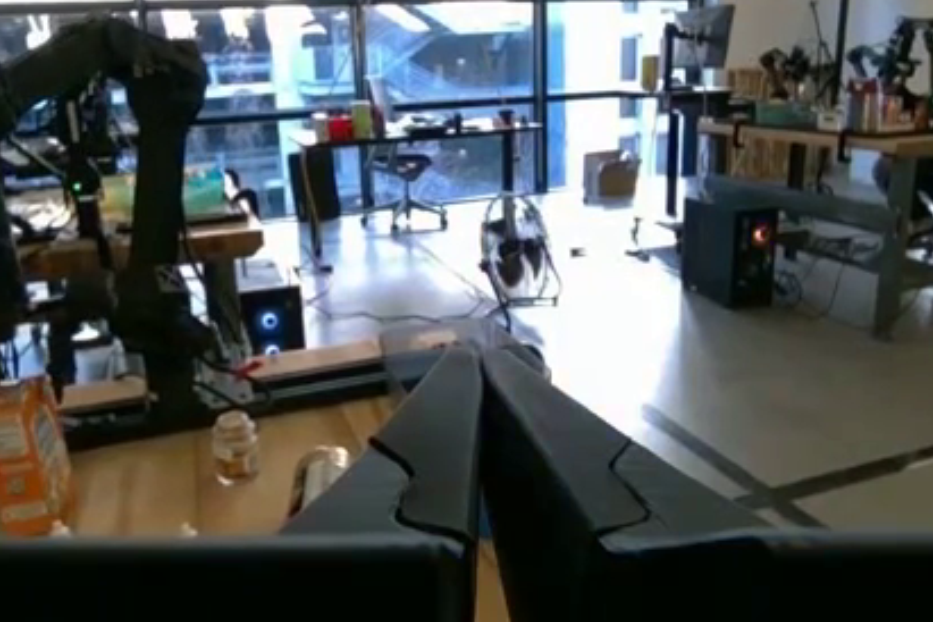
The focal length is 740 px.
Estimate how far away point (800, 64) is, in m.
3.419
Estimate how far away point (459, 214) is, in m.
4.787
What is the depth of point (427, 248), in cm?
435.2
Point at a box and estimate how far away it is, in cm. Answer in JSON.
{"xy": [12, 418], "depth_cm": 59.7}
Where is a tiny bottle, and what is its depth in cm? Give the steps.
Location: (234, 430)
Endpoints: (231, 411), (240, 481)
Apparent size = sqrt((240 - 231)^2 + (481 - 411)^2) = 71 px
Real size: about 6.7 cm
Distance = focal length * real size / apparent size = 740 * 6.7 / 71 = 69.8 cm
